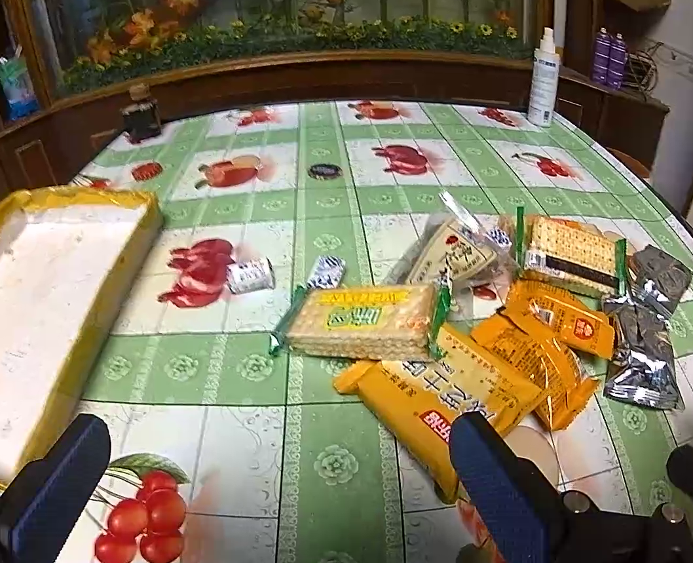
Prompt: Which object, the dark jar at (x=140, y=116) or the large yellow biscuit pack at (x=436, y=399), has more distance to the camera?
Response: the dark jar

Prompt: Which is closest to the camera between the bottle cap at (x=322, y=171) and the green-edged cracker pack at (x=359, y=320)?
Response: the green-edged cracker pack

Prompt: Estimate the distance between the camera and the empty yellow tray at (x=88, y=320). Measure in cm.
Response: around 22.2 centimeters

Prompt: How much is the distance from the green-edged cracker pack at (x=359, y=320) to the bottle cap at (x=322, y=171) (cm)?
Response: around 25.9 centimeters

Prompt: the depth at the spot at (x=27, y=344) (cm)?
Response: around 23.8 centimeters

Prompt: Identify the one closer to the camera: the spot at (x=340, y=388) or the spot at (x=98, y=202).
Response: the spot at (x=340, y=388)

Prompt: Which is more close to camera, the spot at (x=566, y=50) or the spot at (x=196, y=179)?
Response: the spot at (x=196, y=179)

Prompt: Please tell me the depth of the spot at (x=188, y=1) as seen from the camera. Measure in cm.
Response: around 98.0 centimeters

